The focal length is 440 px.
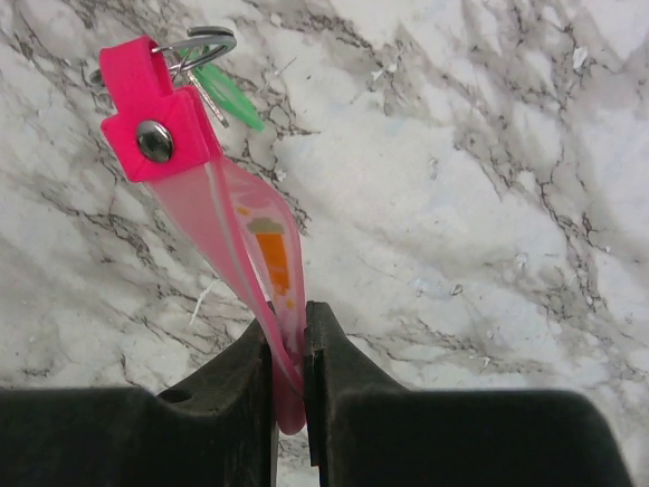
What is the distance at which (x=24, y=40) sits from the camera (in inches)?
8.43

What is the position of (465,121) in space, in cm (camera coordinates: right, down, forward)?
(8.1, -7.0, 25.4)

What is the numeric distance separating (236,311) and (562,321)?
217 mm

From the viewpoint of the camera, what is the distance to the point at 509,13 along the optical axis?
0.798 ft

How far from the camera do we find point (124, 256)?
246 millimetres

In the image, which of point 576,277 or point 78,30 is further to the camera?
point 576,277

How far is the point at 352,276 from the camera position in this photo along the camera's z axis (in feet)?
0.878

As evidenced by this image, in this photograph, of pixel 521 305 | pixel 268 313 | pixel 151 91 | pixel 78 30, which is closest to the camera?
pixel 151 91

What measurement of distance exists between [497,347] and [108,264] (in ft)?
0.822

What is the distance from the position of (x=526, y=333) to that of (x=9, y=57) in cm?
33.9

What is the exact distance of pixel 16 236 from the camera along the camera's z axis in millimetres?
235

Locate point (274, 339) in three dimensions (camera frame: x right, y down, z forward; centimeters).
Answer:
(-1.2, 2.3, 10.4)

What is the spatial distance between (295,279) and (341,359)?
32 mm

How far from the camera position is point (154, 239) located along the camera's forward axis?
246 mm

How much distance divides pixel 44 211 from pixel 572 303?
12.94 inches

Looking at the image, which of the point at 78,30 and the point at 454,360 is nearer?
the point at 78,30

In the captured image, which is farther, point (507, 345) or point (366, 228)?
point (507, 345)

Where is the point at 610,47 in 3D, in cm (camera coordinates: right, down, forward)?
(16.4, -11.2, 25.6)

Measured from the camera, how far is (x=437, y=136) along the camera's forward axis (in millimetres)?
254

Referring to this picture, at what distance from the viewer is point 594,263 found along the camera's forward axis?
0.289m

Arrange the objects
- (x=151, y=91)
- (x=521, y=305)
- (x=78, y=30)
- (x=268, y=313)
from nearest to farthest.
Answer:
(x=151, y=91), (x=268, y=313), (x=78, y=30), (x=521, y=305)

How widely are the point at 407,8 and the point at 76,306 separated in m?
0.247

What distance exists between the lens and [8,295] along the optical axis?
0.242 metres
